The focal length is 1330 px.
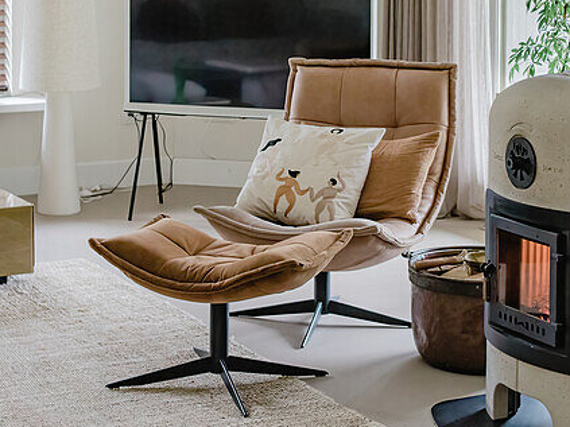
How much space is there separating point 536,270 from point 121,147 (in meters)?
4.24

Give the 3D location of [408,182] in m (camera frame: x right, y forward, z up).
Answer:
(0.42, 4.48, 0.10)

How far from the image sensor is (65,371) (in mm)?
4193

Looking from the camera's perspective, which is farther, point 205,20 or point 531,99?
point 205,20

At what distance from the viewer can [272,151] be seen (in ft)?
15.5

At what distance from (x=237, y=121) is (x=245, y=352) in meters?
3.01

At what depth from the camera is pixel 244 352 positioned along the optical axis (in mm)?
4373

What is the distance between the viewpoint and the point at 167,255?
3858mm

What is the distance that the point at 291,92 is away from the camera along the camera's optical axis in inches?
197

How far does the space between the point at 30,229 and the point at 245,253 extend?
1.47 meters

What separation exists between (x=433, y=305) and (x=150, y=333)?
3.35ft

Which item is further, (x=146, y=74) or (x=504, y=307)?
(x=146, y=74)

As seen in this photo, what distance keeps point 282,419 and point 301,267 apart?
444 mm

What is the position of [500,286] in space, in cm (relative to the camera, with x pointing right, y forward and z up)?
(58, 362, -20)

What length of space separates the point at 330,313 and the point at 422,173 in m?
0.64

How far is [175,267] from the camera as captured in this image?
3.77 metres

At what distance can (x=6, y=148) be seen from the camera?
7.10m

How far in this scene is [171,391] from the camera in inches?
157

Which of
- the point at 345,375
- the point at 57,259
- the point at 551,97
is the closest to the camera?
the point at 551,97

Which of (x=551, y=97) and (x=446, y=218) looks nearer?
(x=551, y=97)

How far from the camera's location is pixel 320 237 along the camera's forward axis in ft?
12.9

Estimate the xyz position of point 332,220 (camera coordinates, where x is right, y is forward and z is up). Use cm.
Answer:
(16, 442, -2)

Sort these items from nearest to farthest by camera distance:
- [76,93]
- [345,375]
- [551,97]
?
[551,97], [345,375], [76,93]
